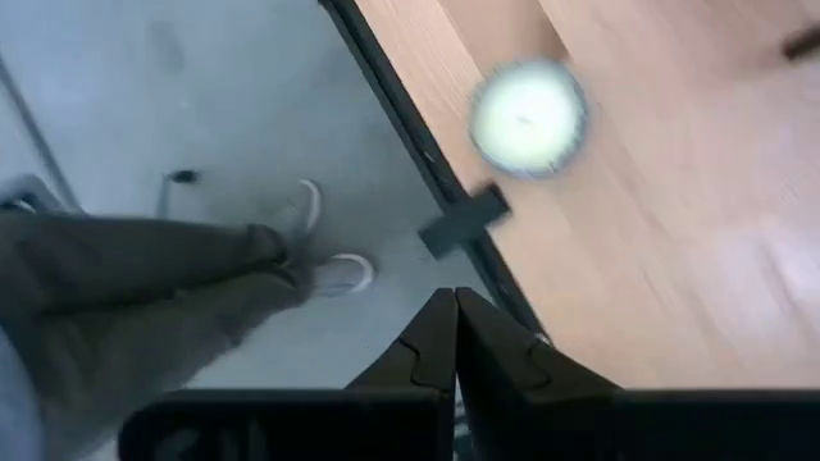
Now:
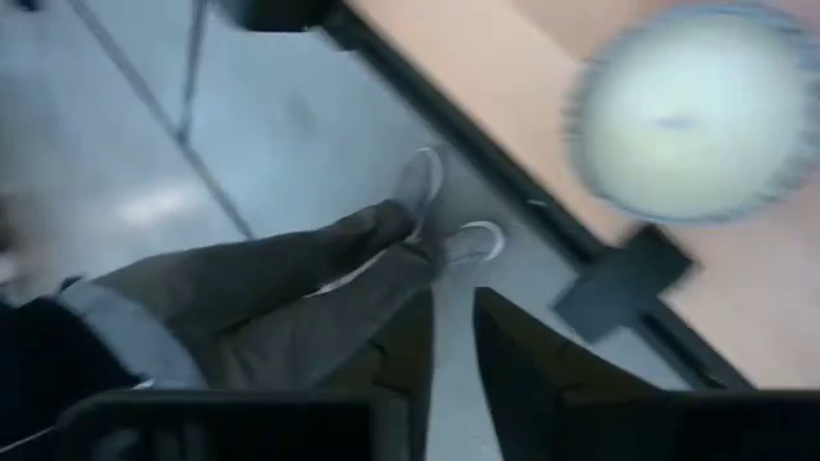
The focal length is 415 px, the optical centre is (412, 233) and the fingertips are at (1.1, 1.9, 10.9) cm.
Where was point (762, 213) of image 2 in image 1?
[552, 178]
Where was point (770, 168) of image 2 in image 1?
[558, 151]
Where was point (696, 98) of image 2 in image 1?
[535, 108]
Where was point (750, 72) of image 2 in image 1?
[557, 102]
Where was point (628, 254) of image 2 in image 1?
[475, 201]
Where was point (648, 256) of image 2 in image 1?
[487, 202]
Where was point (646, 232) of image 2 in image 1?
[489, 187]
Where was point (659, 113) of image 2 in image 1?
[517, 111]
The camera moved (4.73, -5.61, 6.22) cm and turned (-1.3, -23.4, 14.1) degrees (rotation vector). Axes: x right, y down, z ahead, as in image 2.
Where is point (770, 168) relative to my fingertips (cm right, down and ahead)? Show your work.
Match in image 1: (558, 151)
Lens distortion: small
Corrected for the turn = (558, 151) rotated by (1.3, 23.4, -14.1) degrees = (759, 51)
Disparity in y = 51 - 168 = -117 px
Pixels from centre = 51 - 233 = -182 px
Depth = (focal length · move down - pixels from centre · move ahead) / disparity = (415 · (-5.61) - (-182) · 6.22) / (-117) = (-2328.15 - (-1132.04)) / (-117) = -1196.11 / (-117) = 10.2 cm
Right of the camera = (x - centre x) · depth / focal length = (770 - 412) · 10.2 / 415 = 8.8 cm
Down from the camera = (y - centre y) · depth / focal length = (168 - 233) · 10.2 / 415 = -1.6 cm
From the fingertips = (right, down, depth) - fingertips = (8.8, -1.6, 10.2) - (1.1, 1.9, 10.9) = (7.7, -3.5, -0.7) cm
Between the fingers? no
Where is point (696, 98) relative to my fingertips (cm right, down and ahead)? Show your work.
Match in image 1: (535, 108)
Lens distortion: small
Corrected for the turn = (535, 108) rotated by (1.3, 23.4, -14.1) degrees = (710, 11)
Disparity in y = 11 - 98 = -87 px
Pixels from centre = 11 - 233 = -222 px
Depth = (focal length · move down - pixels from centre · move ahead) / disparity = (415 · (-5.61) - (-222) · 6.22) / (-87) = (-2328.15 - (-1380.84)) / (-87) = -947.31 / (-87) = 10.9 cm
Right of the camera ≈ 7.6 cm
Down from the camera ≈ -3.6 cm
From the fingertips = (right, down, depth) - fingertips = (7.6, -3.6, 10.9) - (1.1, 1.9, 10.9) = (6.5, -5.5, 0.0) cm
Between the fingers? no
